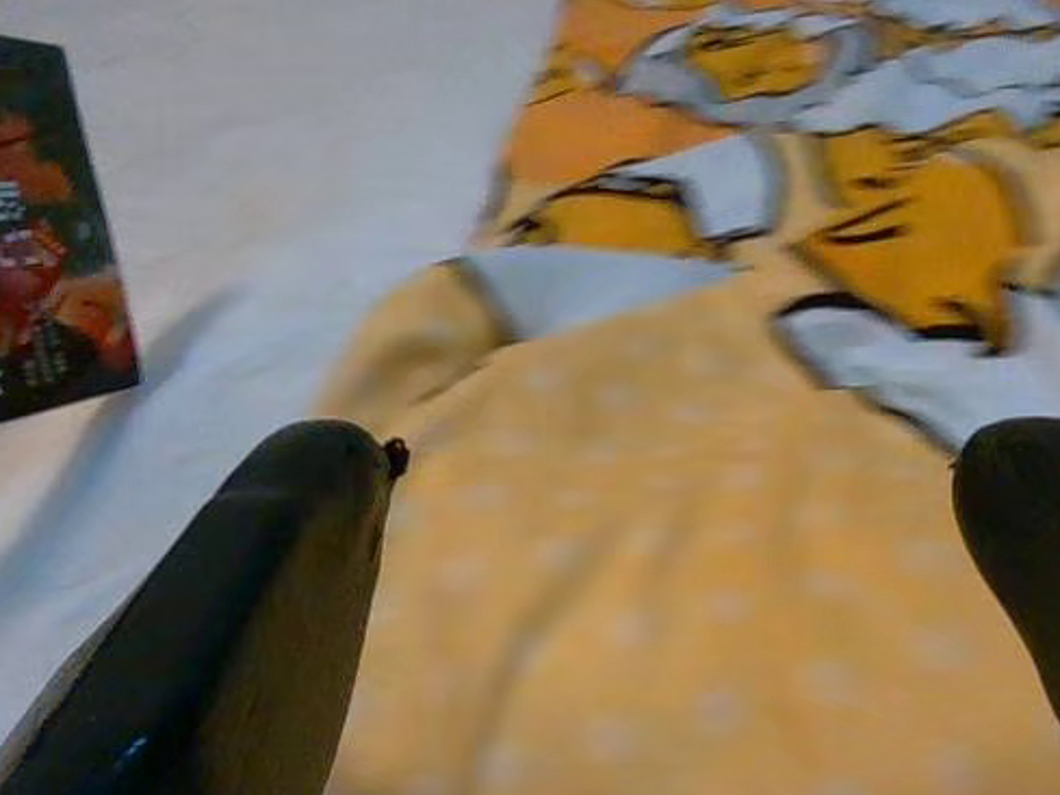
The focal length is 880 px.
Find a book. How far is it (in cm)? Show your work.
Location: (9, 241)
Endpoints: (31, 42), (31, 414)
Size in pixels = 414 - 42 = 372 px
Real size ≈ 14.5 cm
Distance = focal length · real size / size in pixels = 880 · 14.5 / 372 = 34.3 cm
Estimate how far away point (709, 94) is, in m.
0.527
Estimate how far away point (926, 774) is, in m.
0.174
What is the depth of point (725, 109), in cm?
50.8
